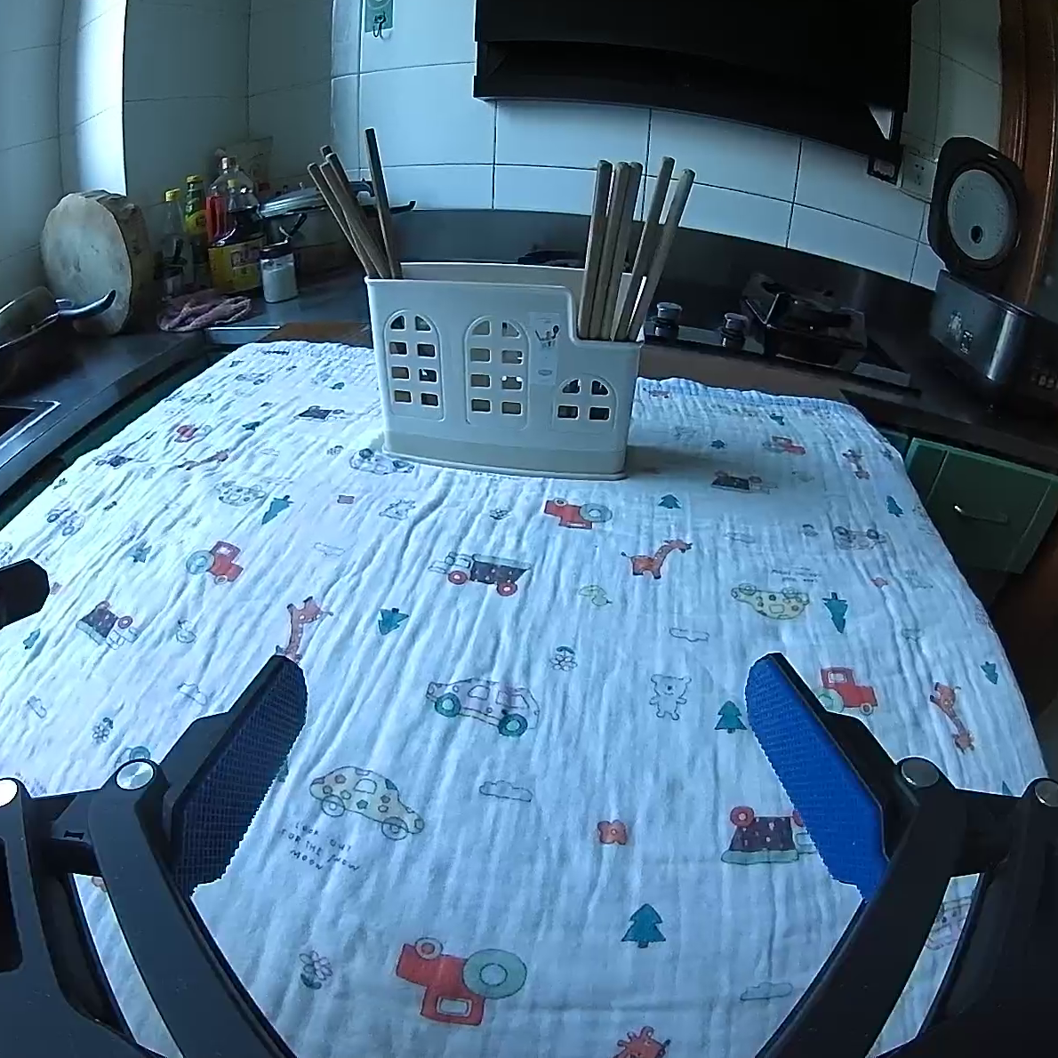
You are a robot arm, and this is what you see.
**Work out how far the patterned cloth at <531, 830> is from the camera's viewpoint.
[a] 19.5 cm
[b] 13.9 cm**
[a] 19.5 cm

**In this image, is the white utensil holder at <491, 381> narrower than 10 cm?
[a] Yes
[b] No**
[b] No

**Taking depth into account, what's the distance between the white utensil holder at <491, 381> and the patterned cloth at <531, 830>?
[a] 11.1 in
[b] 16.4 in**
[a] 11.1 in

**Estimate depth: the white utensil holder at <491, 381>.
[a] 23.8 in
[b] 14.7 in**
[b] 14.7 in

